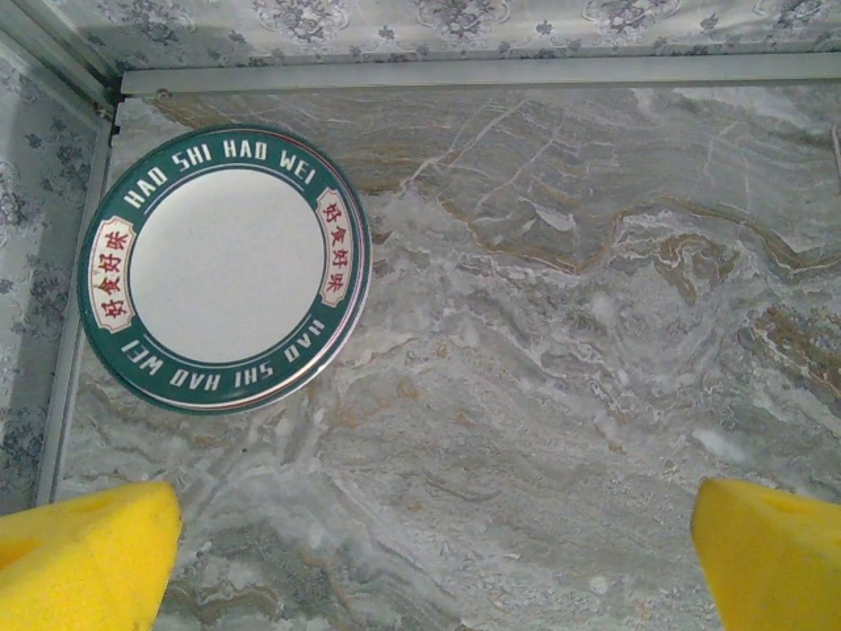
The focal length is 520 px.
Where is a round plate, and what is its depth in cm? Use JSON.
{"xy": [226, 259], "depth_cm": 34.1}
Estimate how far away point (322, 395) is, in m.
0.346
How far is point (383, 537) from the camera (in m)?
0.325
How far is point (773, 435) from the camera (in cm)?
31.8
